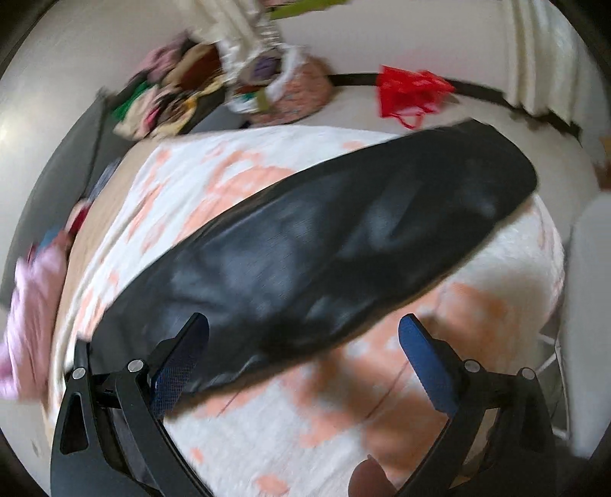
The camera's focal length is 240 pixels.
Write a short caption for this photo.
Black item on a patterned bed
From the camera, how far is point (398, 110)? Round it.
87 centimetres
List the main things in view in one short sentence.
A long black item lies on a bed with an orange-and-white sheet, with piled clothes, a red bag, pale curtains and gripper fingers also in view.
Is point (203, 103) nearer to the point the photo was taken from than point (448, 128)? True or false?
false
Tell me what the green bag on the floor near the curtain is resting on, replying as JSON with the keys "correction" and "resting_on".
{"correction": "The bag on the floor near the curtain is red, not green.", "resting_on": "the floor"}
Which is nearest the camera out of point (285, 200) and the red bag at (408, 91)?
point (285, 200)
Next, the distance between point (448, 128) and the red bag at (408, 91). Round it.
92 centimetres
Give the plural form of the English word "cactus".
Cacti or cactuses
